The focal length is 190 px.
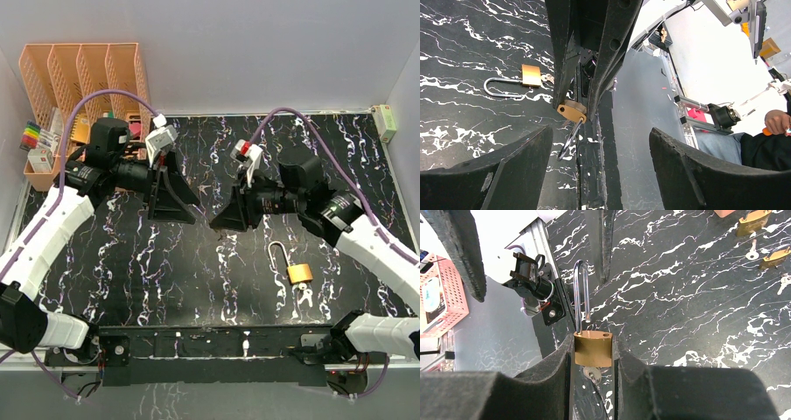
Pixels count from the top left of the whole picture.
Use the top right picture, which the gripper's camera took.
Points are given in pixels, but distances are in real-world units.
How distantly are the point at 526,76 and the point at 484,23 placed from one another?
0.598 feet

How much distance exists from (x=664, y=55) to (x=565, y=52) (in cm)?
97.4

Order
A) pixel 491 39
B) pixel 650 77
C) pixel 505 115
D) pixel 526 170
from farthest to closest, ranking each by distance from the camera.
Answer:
pixel 650 77 → pixel 491 39 → pixel 505 115 → pixel 526 170

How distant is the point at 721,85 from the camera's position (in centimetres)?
218.1

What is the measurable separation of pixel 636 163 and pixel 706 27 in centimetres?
256.1

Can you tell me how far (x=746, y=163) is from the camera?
924mm

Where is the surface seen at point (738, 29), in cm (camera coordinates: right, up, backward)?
(155.2, 87.6, -212.9)

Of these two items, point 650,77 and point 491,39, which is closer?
point 491,39

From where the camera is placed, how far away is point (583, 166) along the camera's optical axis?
47.1cm

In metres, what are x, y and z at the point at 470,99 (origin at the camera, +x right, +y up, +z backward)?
(-0.271, 0.015, -0.388)

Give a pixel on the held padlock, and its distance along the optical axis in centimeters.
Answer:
(572,111), 18.3 centimeters

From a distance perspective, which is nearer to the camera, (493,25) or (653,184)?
(493,25)

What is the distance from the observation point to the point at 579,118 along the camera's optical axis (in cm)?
18.4

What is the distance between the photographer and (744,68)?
2018 mm

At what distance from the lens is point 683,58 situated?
2.651 meters

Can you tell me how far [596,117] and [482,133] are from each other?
0.951 feet

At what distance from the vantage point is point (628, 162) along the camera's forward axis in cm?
55.7

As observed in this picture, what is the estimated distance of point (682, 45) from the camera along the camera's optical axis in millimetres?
2695
